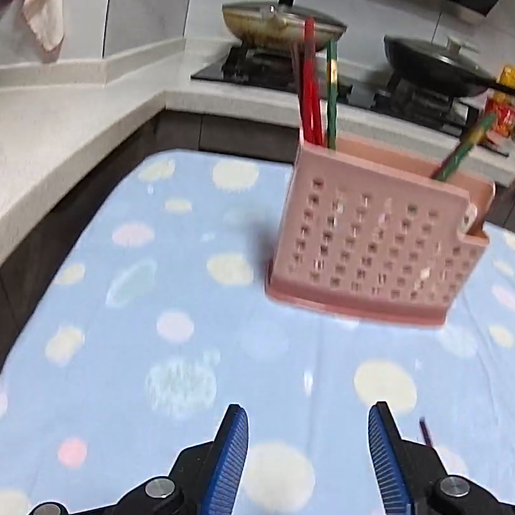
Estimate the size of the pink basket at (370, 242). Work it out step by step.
Actual size ≈ 15.6 cm
Edges: (364, 318), (403, 151)
Apparent size = √((403 − 364)² + (318 − 151)²) = 171 px
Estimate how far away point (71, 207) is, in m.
0.395
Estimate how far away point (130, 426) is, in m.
0.229
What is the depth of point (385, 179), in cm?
27.2
